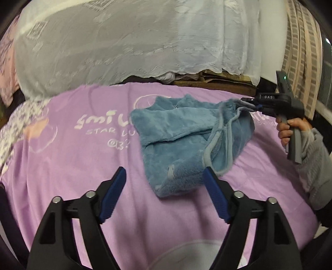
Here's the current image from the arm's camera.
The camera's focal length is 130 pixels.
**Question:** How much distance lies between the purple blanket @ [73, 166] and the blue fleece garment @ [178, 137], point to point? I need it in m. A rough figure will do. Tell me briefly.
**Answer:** The distance of the purple blanket @ [73, 166] from the blue fleece garment @ [178, 137] is about 0.25 meters.

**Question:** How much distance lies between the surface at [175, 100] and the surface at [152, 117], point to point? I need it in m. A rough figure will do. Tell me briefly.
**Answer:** The distance of the surface at [175, 100] from the surface at [152, 117] is about 0.17 meters.

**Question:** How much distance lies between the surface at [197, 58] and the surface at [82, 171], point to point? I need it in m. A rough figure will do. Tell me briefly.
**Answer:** The distance of the surface at [197, 58] from the surface at [82, 171] is about 0.76 meters.

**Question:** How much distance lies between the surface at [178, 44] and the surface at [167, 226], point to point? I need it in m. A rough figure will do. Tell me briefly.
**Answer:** The distance of the surface at [178, 44] from the surface at [167, 226] is about 0.77 meters.

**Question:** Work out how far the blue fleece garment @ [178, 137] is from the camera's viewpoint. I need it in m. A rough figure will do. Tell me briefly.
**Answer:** The range from the camera to the blue fleece garment @ [178, 137] is 0.30 meters.

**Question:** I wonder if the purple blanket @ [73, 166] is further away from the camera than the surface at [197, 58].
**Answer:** No.

